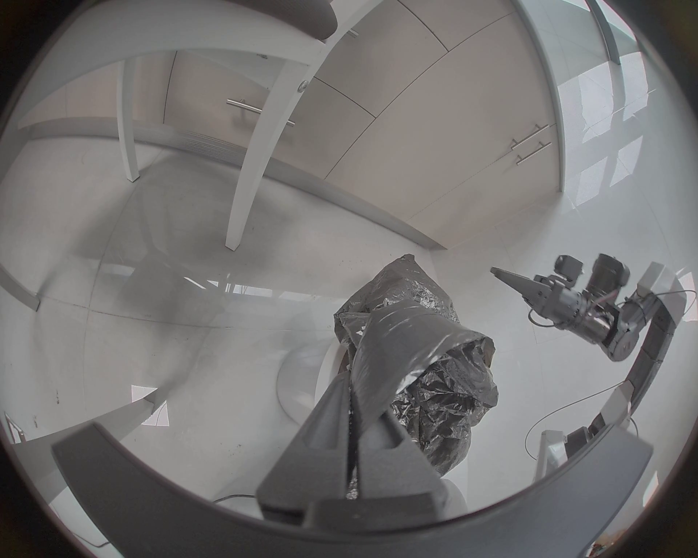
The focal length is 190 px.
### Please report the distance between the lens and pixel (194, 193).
36.0 centimetres from the camera.

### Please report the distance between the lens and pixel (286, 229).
50.1 centimetres from the camera.

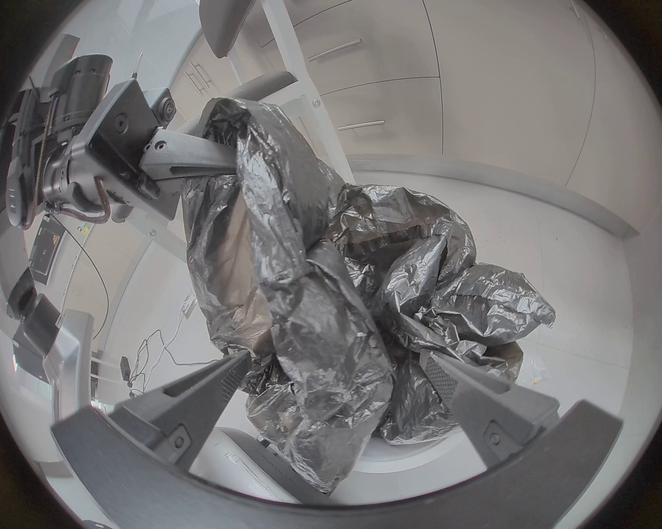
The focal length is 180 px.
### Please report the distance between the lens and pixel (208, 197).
9.0 centimetres from the camera.

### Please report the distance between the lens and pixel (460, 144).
34.9 centimetres from the camera.

